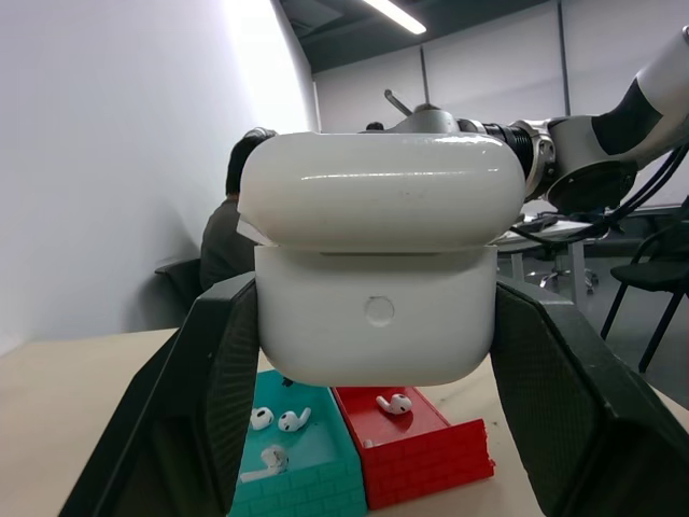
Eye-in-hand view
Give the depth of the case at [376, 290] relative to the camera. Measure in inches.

3.3 in

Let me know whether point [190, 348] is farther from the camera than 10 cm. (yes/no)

No

